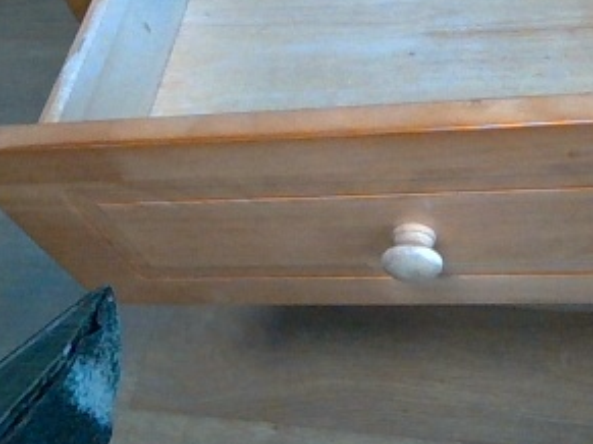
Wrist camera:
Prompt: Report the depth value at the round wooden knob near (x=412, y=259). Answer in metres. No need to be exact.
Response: 0.33

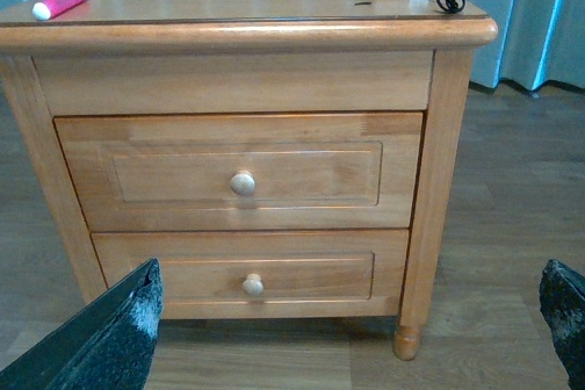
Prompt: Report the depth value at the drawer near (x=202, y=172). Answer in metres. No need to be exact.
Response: 0.49

